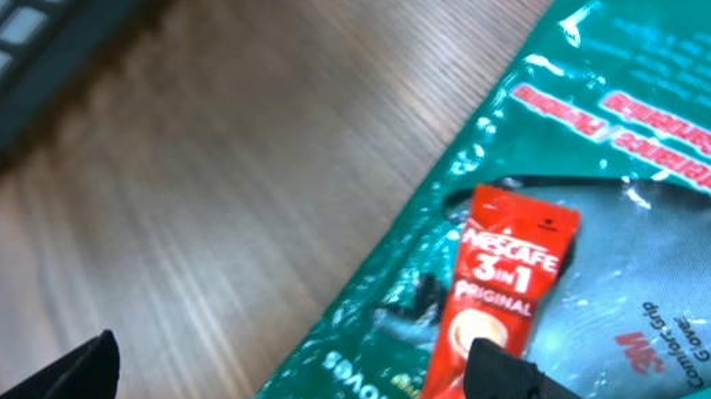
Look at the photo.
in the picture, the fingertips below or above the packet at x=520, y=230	below
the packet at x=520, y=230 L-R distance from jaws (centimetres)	8.2 right
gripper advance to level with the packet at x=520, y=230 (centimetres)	6.9
